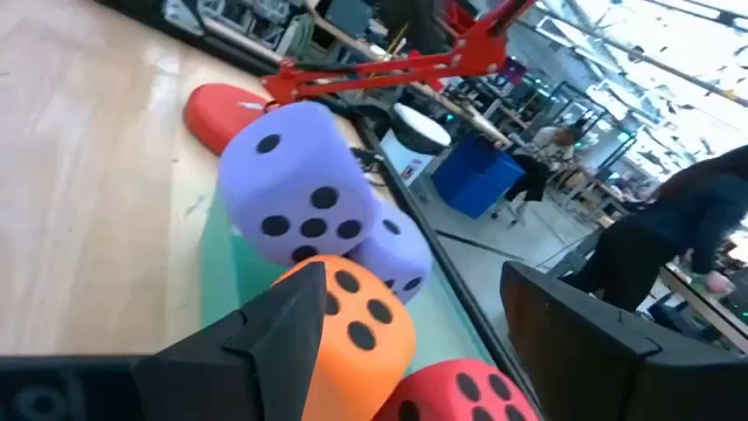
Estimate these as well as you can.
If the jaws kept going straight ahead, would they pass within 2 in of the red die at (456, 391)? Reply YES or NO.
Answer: NO
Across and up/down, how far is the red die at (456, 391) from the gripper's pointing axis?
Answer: right 1.2 in and down 3.9 in
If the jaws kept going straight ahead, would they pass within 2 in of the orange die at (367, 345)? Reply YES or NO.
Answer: NO
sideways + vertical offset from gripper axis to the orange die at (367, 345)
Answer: left 0.6 in and down 2.7 in
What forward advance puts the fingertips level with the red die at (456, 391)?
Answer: 2.2 in
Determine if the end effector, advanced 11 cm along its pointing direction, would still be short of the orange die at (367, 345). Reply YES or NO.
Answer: NO
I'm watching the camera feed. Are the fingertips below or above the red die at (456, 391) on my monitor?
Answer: above
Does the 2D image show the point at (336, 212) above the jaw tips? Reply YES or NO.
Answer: YES
